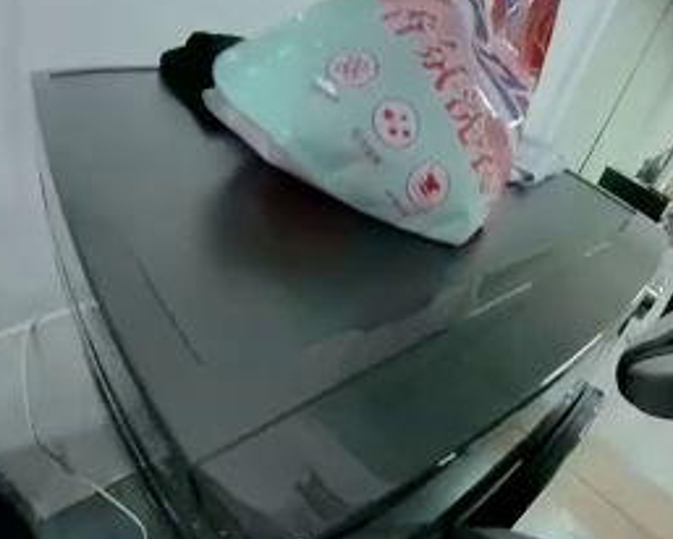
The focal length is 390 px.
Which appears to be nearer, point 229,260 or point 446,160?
point 229,260

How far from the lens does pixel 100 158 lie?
20.7 cm

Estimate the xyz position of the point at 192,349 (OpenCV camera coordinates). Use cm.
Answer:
(-4.4, 2.3, 11.9)

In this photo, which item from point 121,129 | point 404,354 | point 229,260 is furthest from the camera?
point 121,129

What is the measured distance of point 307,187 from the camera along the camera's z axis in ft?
0.760

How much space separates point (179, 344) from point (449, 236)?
0.147m

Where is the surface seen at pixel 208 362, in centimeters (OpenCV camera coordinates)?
(-3.8, 2.6, 11.6)

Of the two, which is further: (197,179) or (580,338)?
(197,179)

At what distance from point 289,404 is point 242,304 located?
4.4 cm

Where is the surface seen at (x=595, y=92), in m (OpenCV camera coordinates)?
(1.734, -1.330, 2.339)

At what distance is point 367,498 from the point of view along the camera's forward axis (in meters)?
0.089

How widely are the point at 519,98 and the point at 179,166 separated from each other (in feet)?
0.700

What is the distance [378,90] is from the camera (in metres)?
0.181

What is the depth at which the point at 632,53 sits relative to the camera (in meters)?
2.349

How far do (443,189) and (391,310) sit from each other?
79 mm

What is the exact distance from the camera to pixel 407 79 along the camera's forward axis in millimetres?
185

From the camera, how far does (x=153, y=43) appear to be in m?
0.637

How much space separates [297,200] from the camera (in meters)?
0.216

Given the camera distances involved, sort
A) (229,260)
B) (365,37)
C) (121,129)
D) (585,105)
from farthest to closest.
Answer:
(585,105) → (121,129) → (365,37) → (229,260)

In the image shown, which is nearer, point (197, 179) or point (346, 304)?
point (346, 304)

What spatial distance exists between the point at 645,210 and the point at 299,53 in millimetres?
2202

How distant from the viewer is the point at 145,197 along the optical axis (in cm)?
18.7

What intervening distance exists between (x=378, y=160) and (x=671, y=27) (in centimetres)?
424.1
